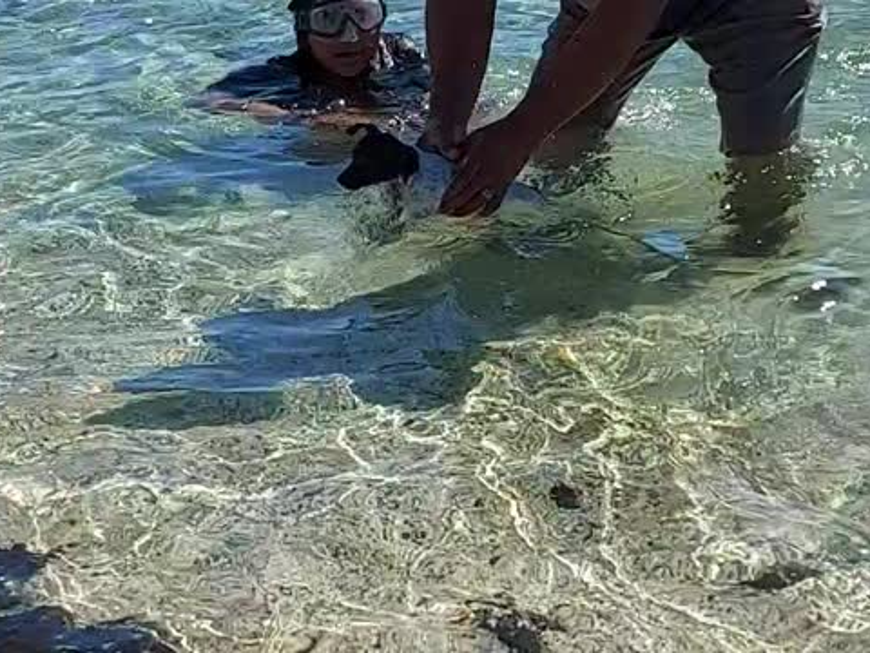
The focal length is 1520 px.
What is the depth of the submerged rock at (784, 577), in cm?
346.7
